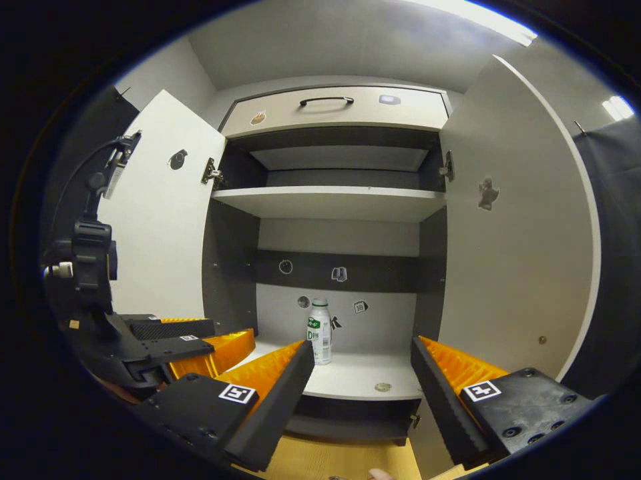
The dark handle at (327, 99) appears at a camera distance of 374mm.
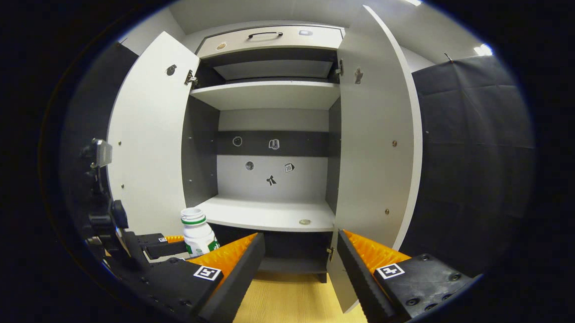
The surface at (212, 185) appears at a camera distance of 630mm.
